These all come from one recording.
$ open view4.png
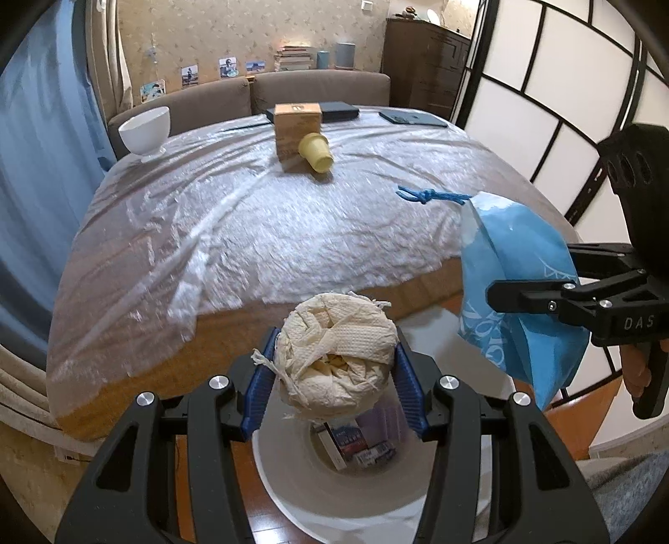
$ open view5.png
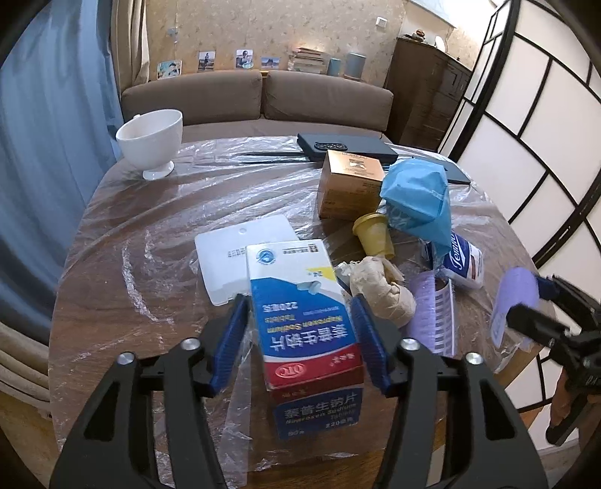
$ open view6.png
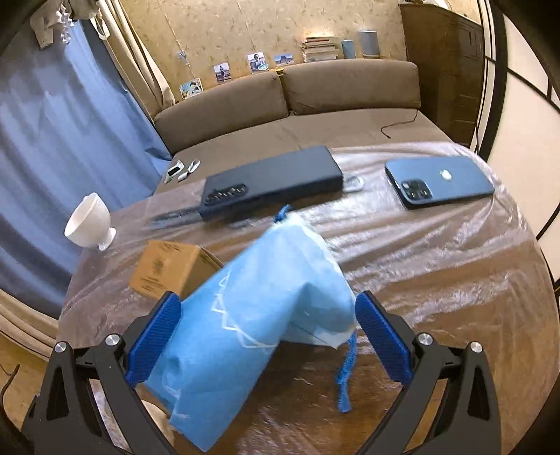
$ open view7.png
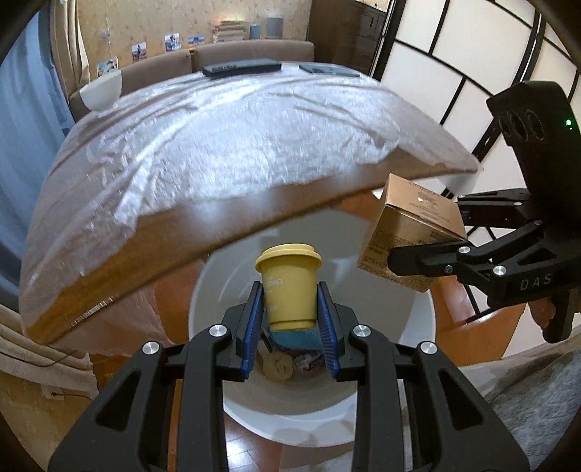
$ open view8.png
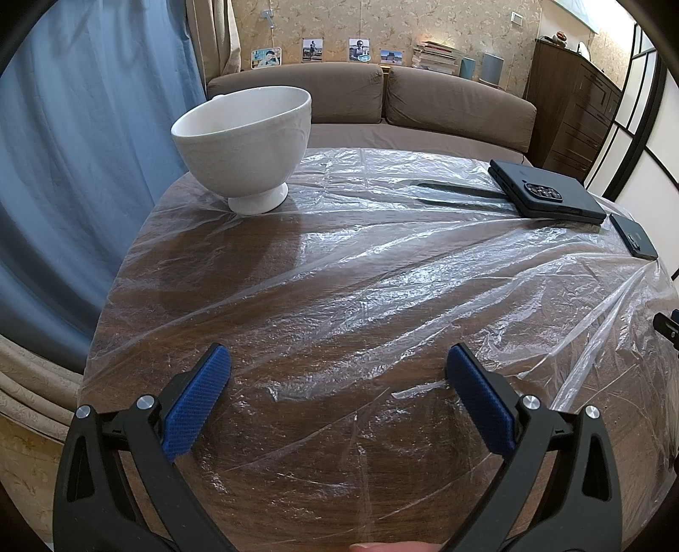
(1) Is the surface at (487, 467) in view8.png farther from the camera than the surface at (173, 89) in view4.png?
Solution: no
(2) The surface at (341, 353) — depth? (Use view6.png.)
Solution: 12.4 cm
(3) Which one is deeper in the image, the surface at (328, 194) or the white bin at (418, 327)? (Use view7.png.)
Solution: the white bin at (418, 327)
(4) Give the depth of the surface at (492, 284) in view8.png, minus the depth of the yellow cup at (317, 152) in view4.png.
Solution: -12.3 cm
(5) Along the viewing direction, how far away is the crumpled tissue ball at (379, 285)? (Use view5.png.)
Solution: 14.1 cm
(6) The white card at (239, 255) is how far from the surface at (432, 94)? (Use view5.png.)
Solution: 196.6 cm
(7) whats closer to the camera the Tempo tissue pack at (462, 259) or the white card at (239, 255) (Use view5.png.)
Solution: the white card
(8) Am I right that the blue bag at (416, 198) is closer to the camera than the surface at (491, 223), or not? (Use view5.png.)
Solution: yes
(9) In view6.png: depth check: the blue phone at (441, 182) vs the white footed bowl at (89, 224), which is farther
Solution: the white footed bowl
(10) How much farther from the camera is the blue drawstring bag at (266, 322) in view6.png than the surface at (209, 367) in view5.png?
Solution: 2.2 cm
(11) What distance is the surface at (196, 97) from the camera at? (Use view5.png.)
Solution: 112.8 cm
